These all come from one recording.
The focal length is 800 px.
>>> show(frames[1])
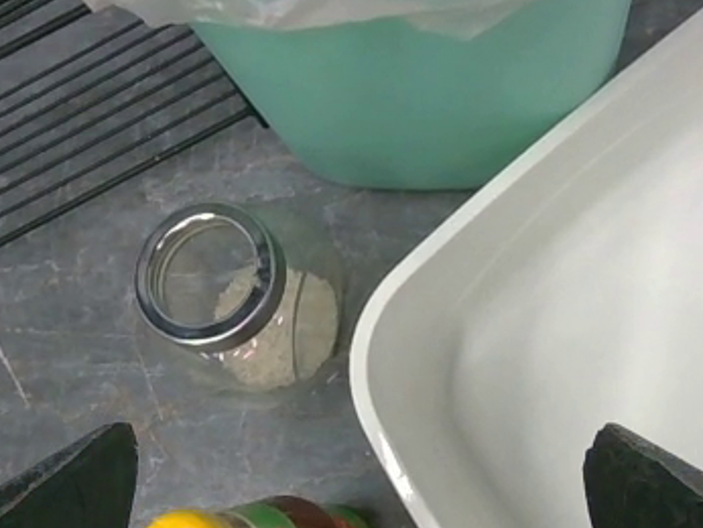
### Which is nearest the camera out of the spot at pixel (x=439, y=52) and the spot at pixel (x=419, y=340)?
the spot at pixel (x=439, y=52)

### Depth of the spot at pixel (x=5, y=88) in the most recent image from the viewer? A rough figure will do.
56 cm

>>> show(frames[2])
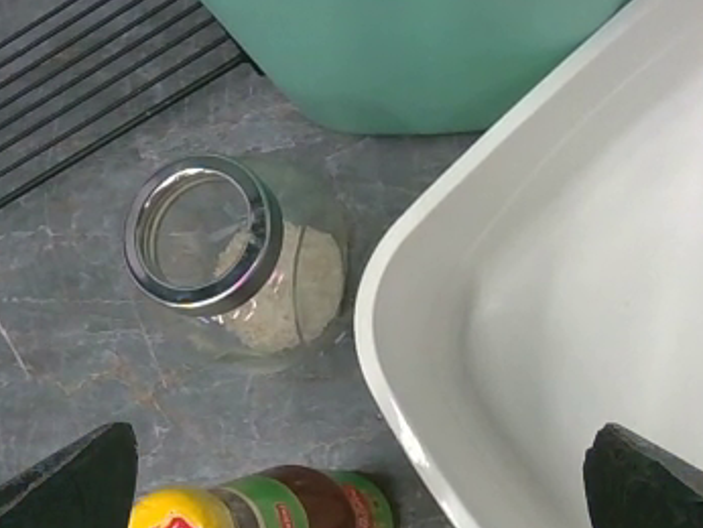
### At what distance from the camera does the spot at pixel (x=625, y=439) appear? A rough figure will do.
13 cm

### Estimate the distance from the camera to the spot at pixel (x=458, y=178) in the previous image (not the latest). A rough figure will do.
43 cm

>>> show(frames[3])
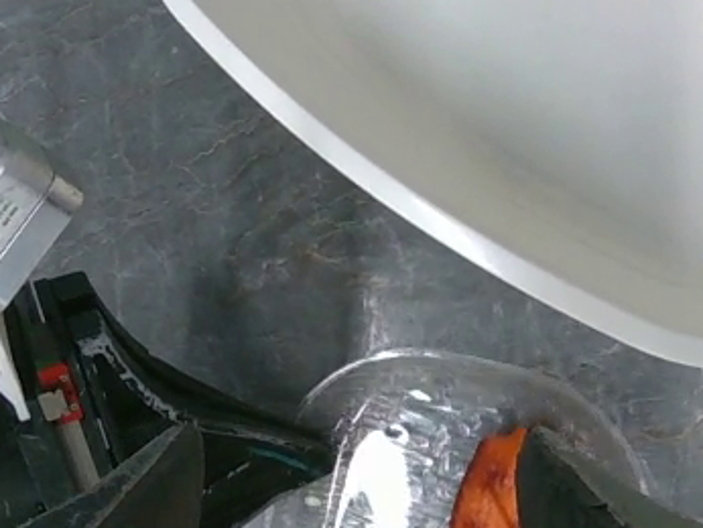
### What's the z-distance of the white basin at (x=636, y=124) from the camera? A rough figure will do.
28 cm

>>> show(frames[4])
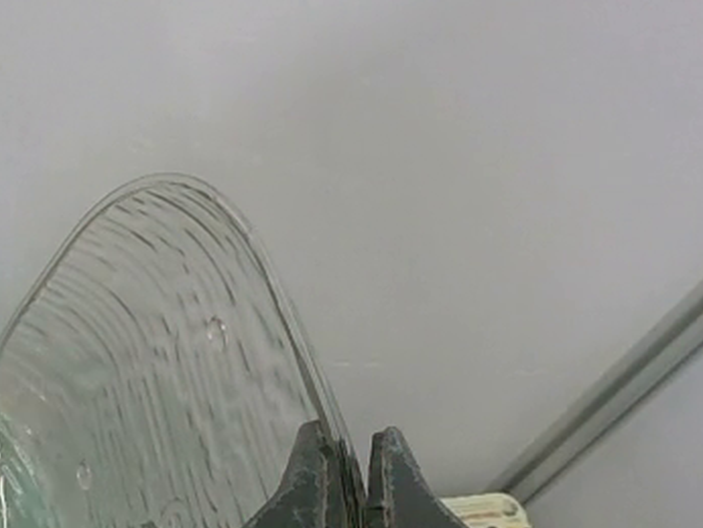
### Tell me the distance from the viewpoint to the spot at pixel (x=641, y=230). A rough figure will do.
49 cm

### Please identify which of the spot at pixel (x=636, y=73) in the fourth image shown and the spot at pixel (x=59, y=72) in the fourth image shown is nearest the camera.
the spot at pixel (x=59, y=72) in the fourth image shown

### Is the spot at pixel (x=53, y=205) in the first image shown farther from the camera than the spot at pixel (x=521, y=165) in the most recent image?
yes

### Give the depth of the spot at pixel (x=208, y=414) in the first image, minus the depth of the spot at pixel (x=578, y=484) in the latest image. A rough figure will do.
-20 cm

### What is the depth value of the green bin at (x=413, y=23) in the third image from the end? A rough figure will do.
31 cm

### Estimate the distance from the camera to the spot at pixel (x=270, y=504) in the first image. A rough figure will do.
30 cm

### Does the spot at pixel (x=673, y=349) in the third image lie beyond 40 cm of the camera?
no

